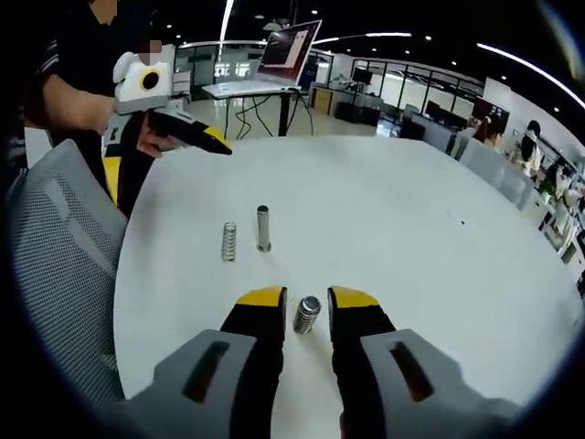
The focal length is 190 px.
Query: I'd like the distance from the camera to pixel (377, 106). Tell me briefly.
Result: The camera is separated from pixel (377, 106) by 4.245 m.
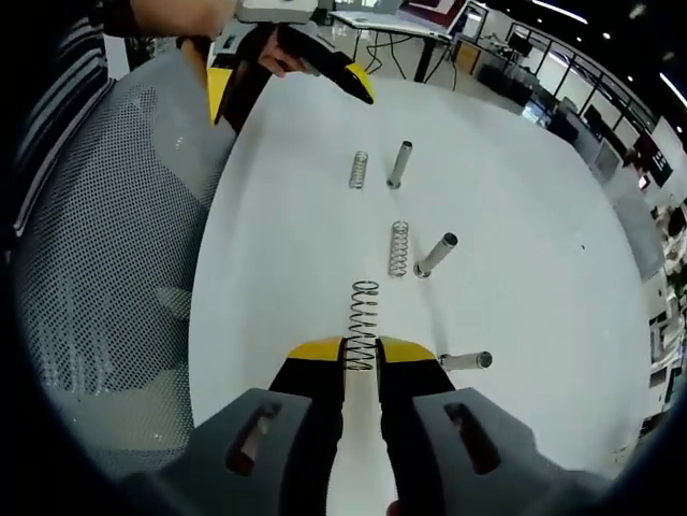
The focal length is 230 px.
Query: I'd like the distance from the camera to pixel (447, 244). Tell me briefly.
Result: The camera is separated from pixel (447, 244) by 0.150 m.
